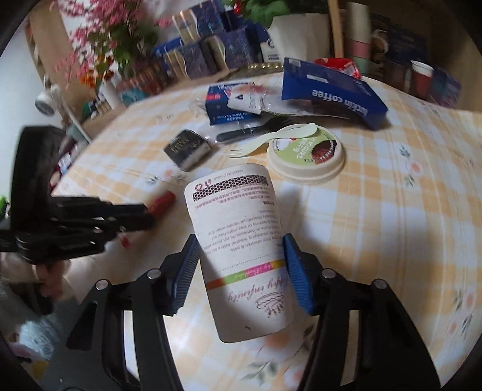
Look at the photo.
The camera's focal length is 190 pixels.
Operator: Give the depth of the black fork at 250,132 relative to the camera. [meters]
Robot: It's 0.241 meters away.
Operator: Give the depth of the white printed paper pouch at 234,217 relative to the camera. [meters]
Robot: It's 0.107 meters away.
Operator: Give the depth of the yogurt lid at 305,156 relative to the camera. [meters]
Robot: It's 0.177 meters away.
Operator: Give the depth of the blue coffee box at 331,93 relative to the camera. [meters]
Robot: It's 0.176 meters away.
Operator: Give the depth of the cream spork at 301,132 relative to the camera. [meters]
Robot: It's 0.199 meters away.
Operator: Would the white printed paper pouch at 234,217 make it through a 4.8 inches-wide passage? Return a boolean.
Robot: true
